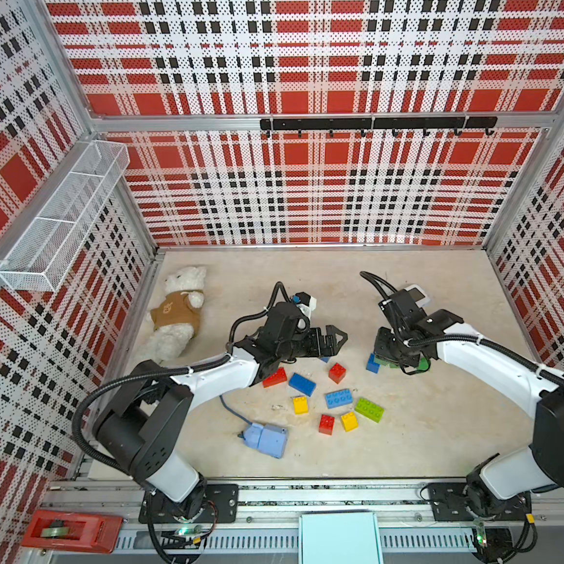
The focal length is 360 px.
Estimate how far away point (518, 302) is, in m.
1.131
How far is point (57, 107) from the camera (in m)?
0.821
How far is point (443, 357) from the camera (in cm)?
59.7
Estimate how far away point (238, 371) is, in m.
0.594
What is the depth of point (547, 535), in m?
0.716
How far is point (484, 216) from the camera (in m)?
1.185
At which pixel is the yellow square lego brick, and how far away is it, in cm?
(300, 404), 87.2 cm
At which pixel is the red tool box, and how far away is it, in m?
(45, 529), 0.664 m
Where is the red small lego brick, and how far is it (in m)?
(336, 372), 0.905 m
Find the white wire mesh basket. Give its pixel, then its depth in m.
(38, 261), 0.694 m
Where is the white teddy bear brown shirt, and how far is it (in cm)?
(175, 322), 95.1 cm
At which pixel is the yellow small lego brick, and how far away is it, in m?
(349, 420), 0.852 m
